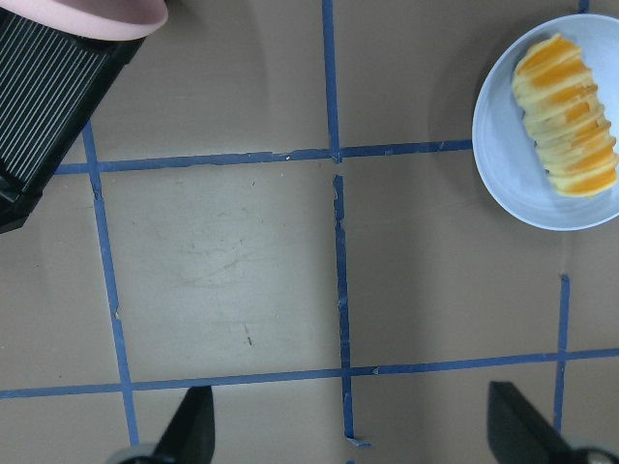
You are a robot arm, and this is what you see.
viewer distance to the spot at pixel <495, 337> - 49.5 cm.
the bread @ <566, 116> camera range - 40.1 cm.
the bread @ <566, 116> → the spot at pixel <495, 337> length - 24.0 cm.
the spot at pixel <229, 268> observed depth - 46.9 cm.
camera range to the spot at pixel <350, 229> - 46.5 cm.
